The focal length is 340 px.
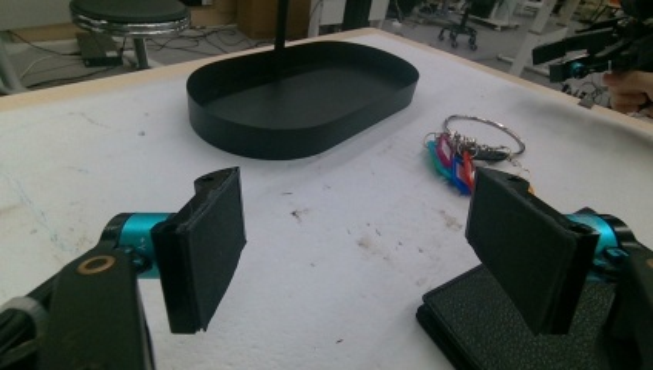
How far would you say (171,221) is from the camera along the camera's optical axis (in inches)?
2.97

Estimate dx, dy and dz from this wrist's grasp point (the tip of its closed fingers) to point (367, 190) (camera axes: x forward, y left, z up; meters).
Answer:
(0.152, -0.023, 0.003)

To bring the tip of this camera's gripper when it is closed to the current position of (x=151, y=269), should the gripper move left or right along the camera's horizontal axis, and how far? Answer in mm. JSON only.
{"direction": "left", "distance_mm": 50}

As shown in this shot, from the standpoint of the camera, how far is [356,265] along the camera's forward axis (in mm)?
206

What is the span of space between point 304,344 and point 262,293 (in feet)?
0.117

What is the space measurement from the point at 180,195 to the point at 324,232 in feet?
0.336

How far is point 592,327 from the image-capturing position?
0.177 metres

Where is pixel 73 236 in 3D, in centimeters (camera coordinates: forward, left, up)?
(19.2, 14.7, -3.0)

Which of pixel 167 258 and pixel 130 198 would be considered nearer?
pixel 167 258

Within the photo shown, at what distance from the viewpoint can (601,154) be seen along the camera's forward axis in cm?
38.1

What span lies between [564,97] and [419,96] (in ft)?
0.970

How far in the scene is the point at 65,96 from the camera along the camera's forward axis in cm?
31.4

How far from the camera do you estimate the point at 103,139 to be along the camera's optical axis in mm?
268

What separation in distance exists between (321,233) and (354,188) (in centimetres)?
5.8

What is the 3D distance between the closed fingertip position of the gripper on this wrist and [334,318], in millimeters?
90

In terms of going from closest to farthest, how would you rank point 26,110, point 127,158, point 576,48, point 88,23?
point 127,158 → point 26,110 → point 576,48 → point 88,23

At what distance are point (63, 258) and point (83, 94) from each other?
20.9 cm

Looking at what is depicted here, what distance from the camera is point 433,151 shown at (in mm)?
309

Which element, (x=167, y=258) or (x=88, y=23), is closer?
(x=167, y=258)

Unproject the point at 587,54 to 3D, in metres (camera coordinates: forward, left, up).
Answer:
(0.426, -0.336, 0.168)

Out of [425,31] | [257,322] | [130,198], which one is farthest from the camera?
[425,31]

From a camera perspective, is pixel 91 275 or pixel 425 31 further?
pixel 425 31

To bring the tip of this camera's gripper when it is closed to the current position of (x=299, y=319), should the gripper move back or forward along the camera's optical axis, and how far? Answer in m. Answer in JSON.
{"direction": "forward", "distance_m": 0.060}

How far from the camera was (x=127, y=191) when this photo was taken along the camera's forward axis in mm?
226

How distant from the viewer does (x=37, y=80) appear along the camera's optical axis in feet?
5.016

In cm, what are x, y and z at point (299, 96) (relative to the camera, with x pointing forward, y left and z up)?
(37.9, 3.1, 10.0)

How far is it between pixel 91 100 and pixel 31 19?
1460 mm
